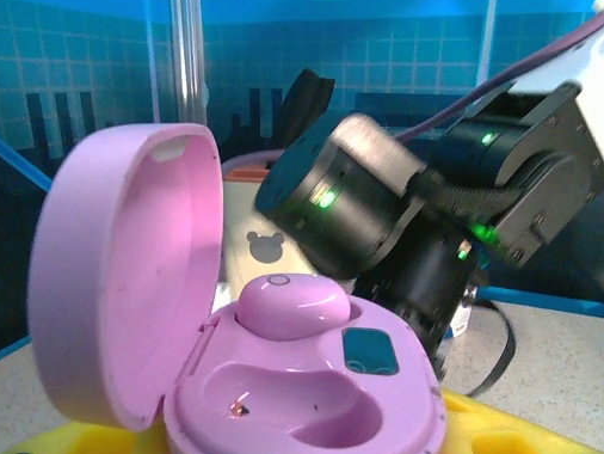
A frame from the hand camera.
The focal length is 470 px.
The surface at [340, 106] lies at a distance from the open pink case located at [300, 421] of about 75.7 cm.
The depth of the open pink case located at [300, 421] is 6.3 cm.
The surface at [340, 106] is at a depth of 78.2 cm.
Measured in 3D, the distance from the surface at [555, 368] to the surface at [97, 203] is 59.3 cm.
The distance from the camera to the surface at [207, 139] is 8.3 cm.
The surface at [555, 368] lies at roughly 52.5 cm from the camera.
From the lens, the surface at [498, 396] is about 47.7 cm away.
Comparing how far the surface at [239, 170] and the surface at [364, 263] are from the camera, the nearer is the surface at [364, 263].
